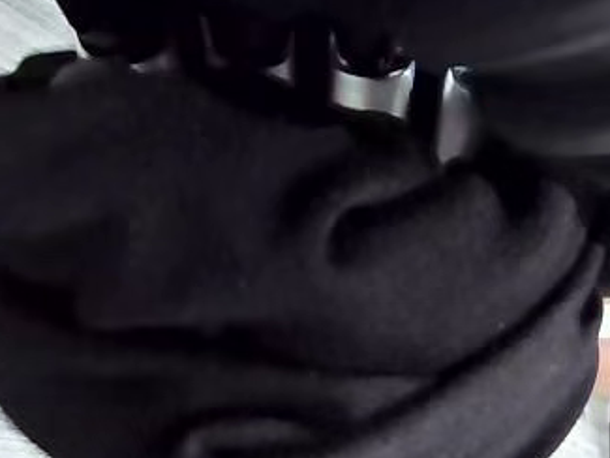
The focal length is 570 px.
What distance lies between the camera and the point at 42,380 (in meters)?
0.083

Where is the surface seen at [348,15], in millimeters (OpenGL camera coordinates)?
(6, 27, -74)

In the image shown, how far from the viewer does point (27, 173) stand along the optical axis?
0.250 ft

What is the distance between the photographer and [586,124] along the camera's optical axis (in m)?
0.059

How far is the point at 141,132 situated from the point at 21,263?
24 mm

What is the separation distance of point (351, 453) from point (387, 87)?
0.051 m

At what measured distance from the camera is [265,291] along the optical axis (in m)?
0.073

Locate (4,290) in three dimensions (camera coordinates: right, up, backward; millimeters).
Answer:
(-40, -9, -83)

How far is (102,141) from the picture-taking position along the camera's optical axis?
75 mm

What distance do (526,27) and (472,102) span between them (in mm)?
23

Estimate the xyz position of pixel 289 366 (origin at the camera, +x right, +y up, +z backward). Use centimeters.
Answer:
(-0.2, -1.9, -7.6)

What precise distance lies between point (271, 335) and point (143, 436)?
22 mm

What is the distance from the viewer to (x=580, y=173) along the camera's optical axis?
0.235 feet

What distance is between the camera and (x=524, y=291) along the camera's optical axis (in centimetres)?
8.1

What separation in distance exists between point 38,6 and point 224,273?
2.684 ft

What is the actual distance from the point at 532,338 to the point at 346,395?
0.031 m

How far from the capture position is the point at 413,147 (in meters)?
0.080

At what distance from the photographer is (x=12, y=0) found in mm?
751
